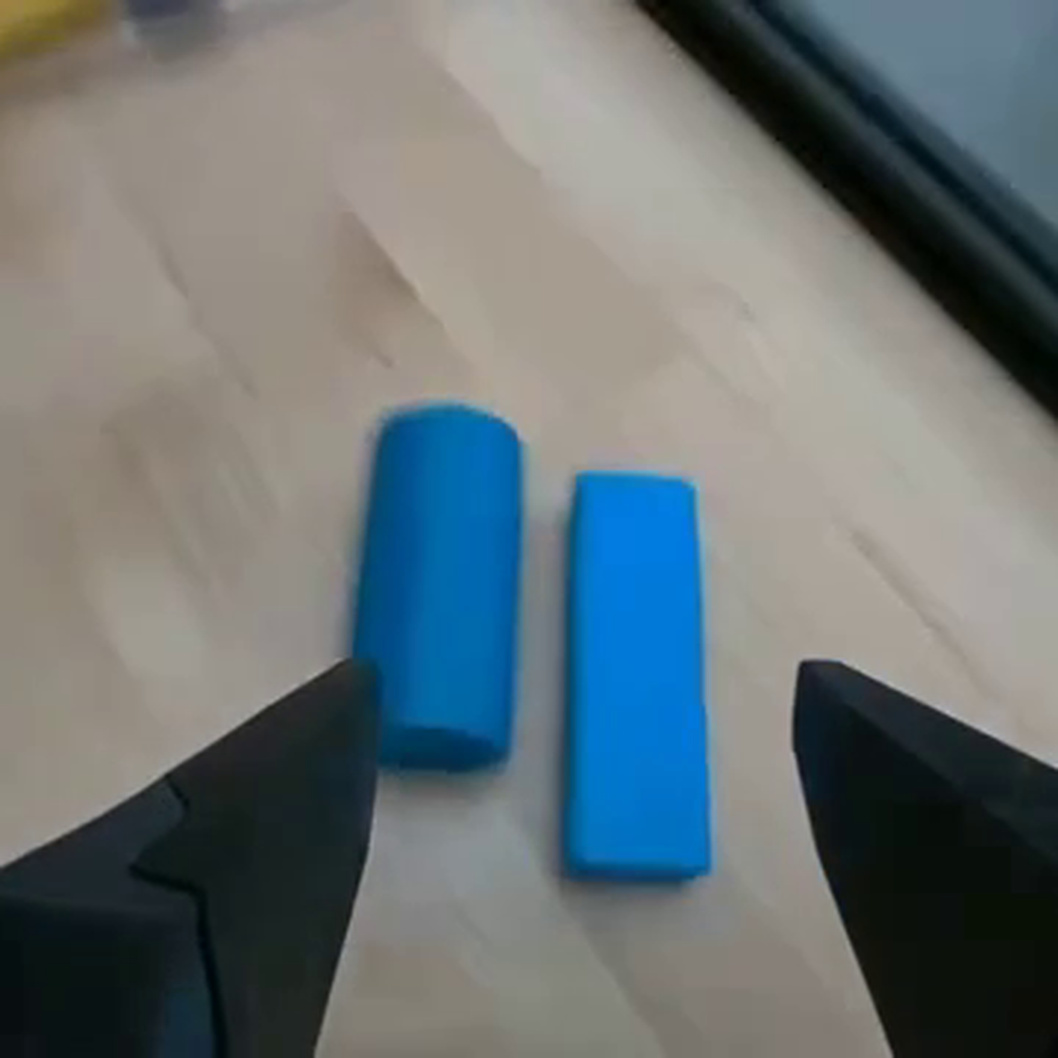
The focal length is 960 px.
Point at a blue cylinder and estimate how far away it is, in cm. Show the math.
Pixel: (445, 624)
Endpoints: (429, 768), (444, 403)
Apparent size = √((444 - 429)² + (768 - 403)²) = 365 px
True size ≈ 6.6 cm
Depth = focal length · true size / apparent size = 960 · 6.6 / 365 = 17.4 cm
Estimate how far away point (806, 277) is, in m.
0.241
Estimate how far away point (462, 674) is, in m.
0.156
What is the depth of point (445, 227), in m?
0.237
